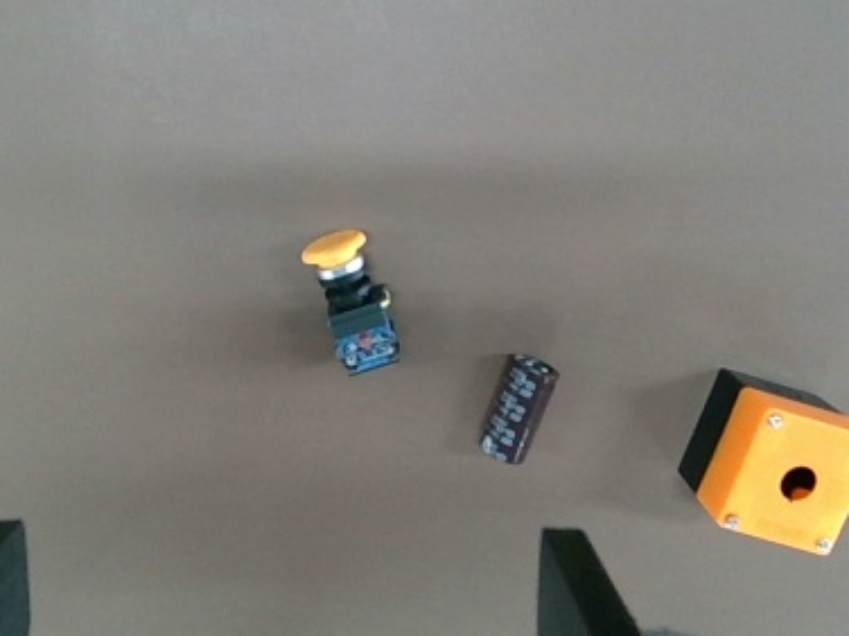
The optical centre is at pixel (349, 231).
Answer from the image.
Provide the 3D position vector of the yellow-capped button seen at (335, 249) in the camera's frame, axes x forward, y right, z down, in centimetres.
(50.0, -0.8, 1.0)
